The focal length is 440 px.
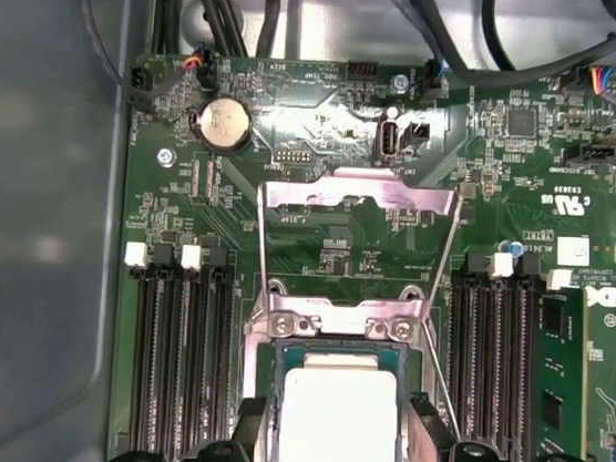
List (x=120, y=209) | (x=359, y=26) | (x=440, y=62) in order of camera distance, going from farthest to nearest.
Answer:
(x=359, y=26) → (x=120, y=209) → (x=440, y=62)

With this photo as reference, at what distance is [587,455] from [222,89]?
20.5cm

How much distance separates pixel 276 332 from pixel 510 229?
4.08 inches

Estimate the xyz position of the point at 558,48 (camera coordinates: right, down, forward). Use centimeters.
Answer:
(11.5, -8.4, 19.8)

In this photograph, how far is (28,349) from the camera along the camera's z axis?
0.126 meters

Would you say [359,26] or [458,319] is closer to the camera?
[458,319]

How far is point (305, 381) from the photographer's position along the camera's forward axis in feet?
0.537

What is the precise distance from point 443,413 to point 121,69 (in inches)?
7.32

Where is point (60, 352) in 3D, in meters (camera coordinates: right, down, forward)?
(-0.080, 0.040, 0.142)

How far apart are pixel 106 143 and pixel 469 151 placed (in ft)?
0.473

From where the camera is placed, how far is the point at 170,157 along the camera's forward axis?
0.179 metres

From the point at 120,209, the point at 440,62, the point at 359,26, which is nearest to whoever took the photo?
the point at 440,62

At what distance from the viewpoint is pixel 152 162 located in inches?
7.08

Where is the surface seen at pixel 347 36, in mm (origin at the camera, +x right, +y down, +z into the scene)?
(18, -88, 198)

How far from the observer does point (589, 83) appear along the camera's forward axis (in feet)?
0.580

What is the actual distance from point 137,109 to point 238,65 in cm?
4.5

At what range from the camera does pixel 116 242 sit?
17.5cm

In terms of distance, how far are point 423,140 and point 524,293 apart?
0.072 meters

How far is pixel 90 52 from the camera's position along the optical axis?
152 mm

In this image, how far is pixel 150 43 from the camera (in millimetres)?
194

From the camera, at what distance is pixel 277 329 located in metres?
0.170

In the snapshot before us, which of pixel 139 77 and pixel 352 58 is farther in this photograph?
pixel 352 58

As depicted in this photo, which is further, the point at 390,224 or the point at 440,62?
the point at 390,224
